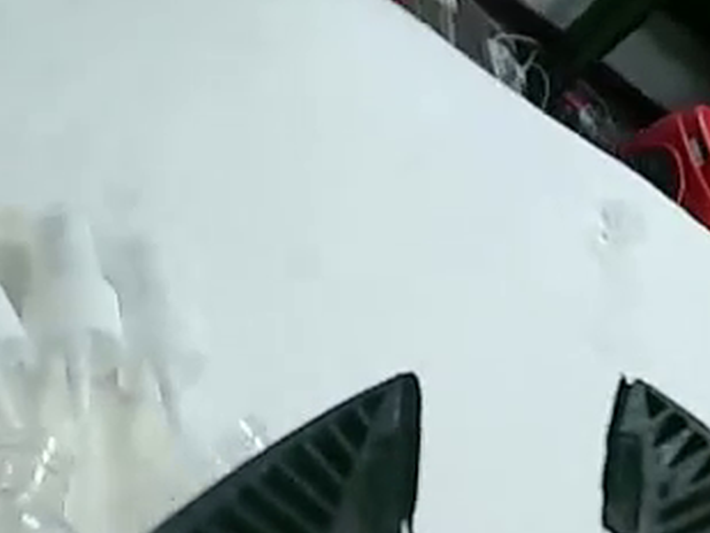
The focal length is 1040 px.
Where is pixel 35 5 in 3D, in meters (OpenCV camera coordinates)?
(-0.122, -0.100, 0.411)

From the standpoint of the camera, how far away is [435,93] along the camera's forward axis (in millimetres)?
581

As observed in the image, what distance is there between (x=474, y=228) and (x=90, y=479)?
263mm

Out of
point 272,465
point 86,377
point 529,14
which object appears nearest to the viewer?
point 272,465

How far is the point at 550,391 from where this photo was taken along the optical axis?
46.3 centimetres

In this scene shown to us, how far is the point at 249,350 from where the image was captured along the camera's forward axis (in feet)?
1.203

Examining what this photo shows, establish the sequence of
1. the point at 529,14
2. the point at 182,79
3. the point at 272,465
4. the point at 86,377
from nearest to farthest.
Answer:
the point at 272,465 < the point at 86,377 < the point at 182,79 < the point at 529,14

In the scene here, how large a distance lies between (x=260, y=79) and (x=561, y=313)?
186 millimetres

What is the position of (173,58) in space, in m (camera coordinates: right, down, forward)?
(-0.076, -0.088, 0.447)

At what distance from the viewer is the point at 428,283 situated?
1.506 feet

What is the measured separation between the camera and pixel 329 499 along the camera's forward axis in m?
0.110

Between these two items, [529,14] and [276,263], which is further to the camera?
[529,14]

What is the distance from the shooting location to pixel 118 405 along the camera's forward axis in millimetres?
317

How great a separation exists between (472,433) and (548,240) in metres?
0.173

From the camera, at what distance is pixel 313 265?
0.417 m

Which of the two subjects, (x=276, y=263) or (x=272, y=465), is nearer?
(x=272, y=465)

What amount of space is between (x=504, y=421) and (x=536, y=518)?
4.3 cm

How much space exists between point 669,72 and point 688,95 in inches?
2.65

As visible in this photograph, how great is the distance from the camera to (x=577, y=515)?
1.386ft

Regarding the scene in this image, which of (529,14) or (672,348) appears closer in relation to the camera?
(672,348)

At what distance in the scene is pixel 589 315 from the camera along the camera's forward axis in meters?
0.528

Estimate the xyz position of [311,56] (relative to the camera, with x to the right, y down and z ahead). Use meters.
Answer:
(-0.022, -0.105, 0.521)

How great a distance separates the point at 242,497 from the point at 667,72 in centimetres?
215.1
